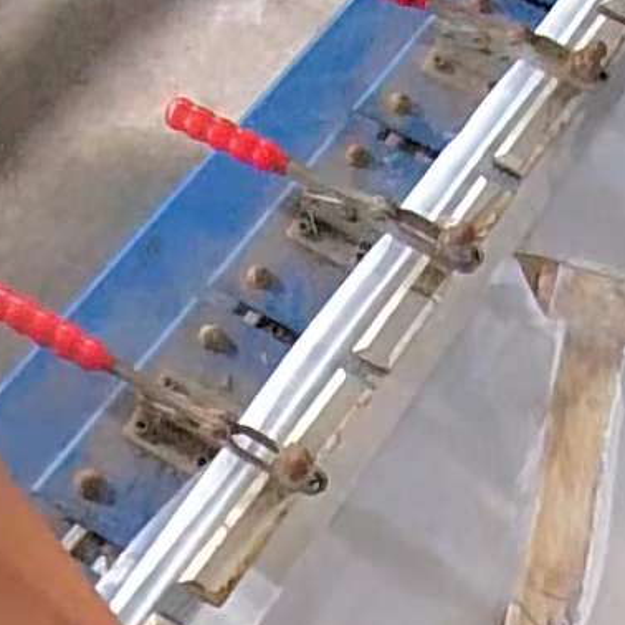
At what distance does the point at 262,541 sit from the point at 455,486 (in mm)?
117

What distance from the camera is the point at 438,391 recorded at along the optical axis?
57.4 cm

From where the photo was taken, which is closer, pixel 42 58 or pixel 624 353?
pixel 624 353

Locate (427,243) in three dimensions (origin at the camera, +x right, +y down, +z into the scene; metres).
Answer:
(0.069, -0.043, 0.570)

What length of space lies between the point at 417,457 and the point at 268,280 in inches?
5.50

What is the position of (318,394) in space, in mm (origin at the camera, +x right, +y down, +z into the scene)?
(2, 46, 555)

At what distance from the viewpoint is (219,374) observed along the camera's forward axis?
58.0 centimetres

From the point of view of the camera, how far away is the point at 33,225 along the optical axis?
1341 millimetres

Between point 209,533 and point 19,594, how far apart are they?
0.448 feet

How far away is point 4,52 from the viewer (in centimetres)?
143.5

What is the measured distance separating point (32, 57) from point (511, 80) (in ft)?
3.32

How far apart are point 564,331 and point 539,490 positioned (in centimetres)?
10.0

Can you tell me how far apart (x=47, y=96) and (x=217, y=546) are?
1.06 m

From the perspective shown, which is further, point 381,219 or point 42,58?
point 42,58

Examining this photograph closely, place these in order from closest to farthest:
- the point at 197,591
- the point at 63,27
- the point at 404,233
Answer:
the point at 197,591, the point at 404,233, the point at 63,27

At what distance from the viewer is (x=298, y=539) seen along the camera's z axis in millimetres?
538

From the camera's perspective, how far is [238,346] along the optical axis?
0.59 m

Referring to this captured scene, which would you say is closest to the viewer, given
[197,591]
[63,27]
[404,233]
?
[197,591]

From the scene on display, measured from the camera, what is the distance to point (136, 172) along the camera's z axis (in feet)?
4.51

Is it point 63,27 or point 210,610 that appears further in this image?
point 63,27

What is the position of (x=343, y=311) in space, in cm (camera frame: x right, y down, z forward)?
(1.8, -0.2, 56.6)

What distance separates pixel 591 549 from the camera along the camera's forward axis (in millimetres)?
557

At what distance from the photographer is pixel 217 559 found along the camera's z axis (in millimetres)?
523
